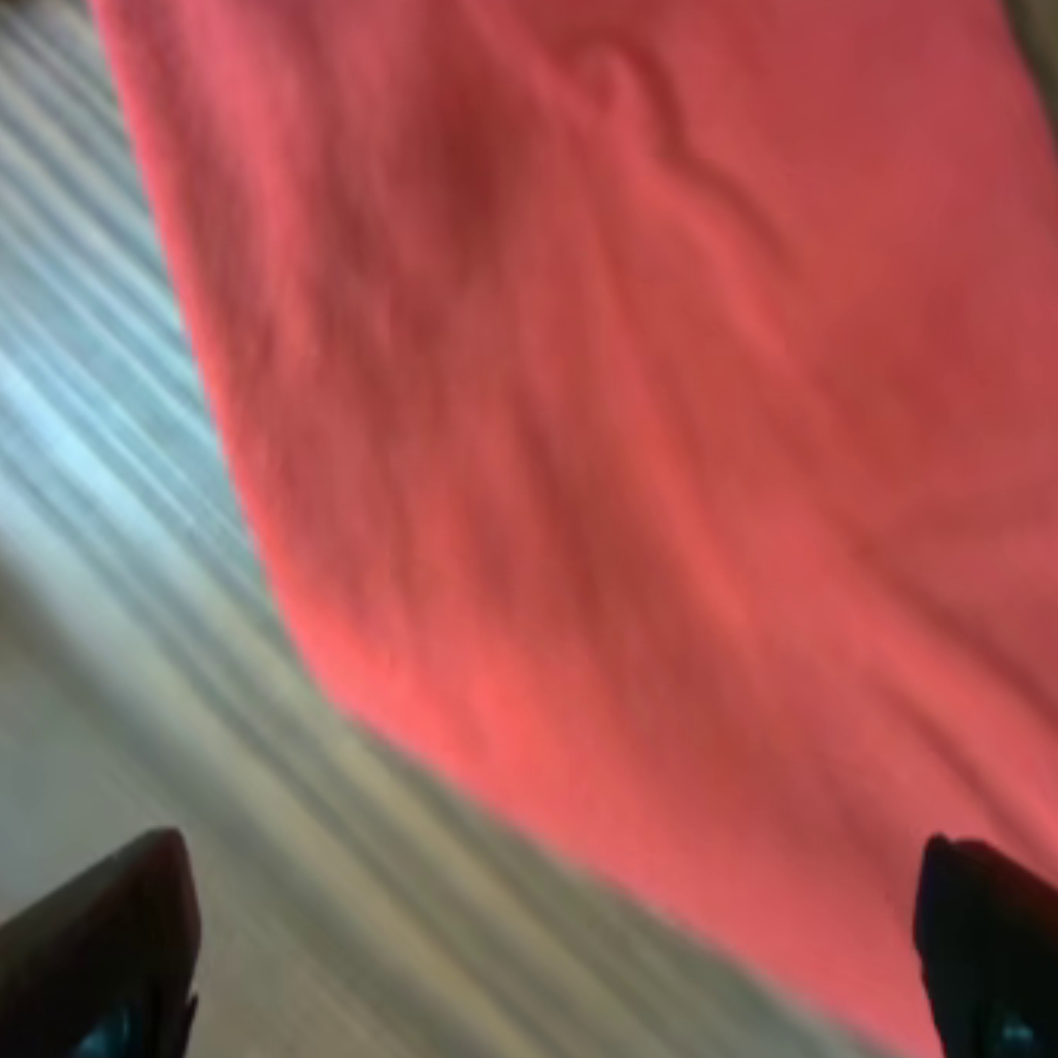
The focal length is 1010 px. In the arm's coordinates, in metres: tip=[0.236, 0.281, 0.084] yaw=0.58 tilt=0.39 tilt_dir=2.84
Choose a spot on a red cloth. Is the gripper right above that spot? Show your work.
Red cloth: pixel (756, 536)
Spot straight below the gripper: (711, 635)
Error right in the picture ≈ 0.008 m
Error up in the picture ≈ 0.019 m
Picture right, in the arm's axes = (cos(yaw), sin(yaw)) = (cos(0.58), sin(0.58)) = (0.836, 0.548)
Picture up, in the arm's axes = (-sin(yaw), cos(yaw)) = (-0.548, 0.836)
Move = error right · picture right + error up · picture up = 0.008 · (0.836, 0.548) + 0.019 · (-0.548, 0.836) = (-0.004, 0.020) m
New position = tip + move = (0.236, 0.281) + (-0.004, 0.020) = (0.232, 0.301) m
Length of the move = √((-0.004)² + 0.020²) = 0.02040 m
Lined up (within 0.02 m)? 0.02040 ≥ 0.02, so no
